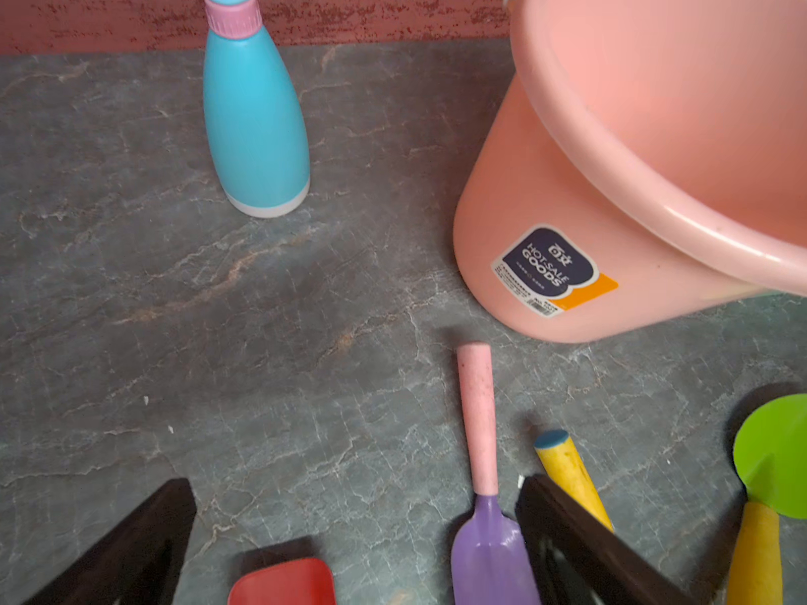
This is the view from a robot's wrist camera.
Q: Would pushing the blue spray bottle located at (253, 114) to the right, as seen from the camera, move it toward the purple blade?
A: Yes.
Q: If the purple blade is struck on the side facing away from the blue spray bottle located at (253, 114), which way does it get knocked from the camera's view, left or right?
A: Left.
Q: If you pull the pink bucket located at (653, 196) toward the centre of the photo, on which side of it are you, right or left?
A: Left.
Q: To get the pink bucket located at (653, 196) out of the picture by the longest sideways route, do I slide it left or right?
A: Left.
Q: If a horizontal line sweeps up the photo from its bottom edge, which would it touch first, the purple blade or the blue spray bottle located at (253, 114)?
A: The purple blade.
